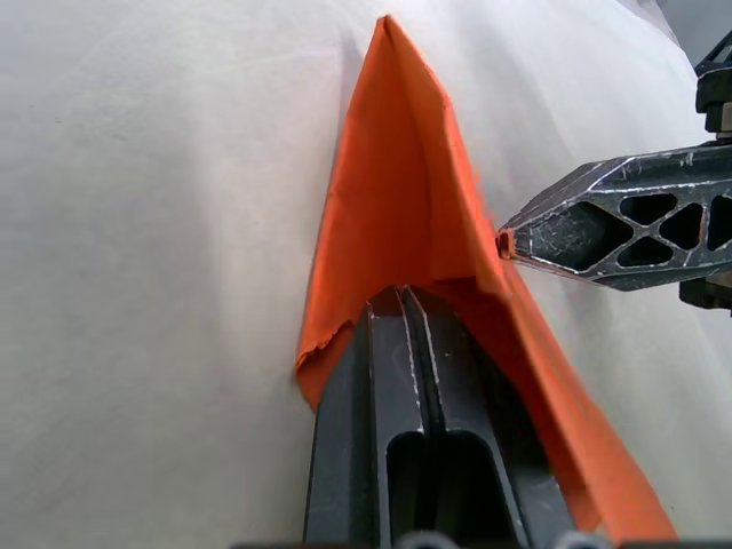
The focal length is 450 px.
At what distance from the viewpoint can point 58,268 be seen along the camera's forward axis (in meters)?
0.07

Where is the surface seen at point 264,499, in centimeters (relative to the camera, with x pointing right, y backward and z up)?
(-1.7, -7.4, -3.7)

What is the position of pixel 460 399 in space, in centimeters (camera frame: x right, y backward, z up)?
(1.3, -6.2, -1.7)

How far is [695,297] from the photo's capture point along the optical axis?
14.2cm

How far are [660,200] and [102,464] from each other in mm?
124

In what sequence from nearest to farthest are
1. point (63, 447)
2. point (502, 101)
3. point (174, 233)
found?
point (63, 447)
point (174, 233)
point (502, 101)

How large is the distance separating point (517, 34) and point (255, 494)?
0.24 meters

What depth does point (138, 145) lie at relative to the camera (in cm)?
8.6

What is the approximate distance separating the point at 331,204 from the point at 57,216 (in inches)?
2.11

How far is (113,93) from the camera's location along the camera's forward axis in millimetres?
87

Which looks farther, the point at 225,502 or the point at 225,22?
the point at 225,22

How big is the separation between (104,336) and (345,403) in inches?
1.55

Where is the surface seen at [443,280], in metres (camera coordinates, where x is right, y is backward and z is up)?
(0.017, -0.101, -0.001)

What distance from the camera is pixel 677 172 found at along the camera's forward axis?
0.10 meters

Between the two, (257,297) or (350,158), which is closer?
(257,297)

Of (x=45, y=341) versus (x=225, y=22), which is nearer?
(x=45, y=341)

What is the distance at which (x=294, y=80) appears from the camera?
11.7 centimetres

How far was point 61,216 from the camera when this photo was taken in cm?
7.3

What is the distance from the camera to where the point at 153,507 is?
0.07 metres

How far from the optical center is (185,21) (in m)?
0.10

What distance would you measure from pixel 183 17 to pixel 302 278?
68mm

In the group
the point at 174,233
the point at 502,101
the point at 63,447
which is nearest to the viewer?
the point at 63,447

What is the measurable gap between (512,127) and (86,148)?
160 mm
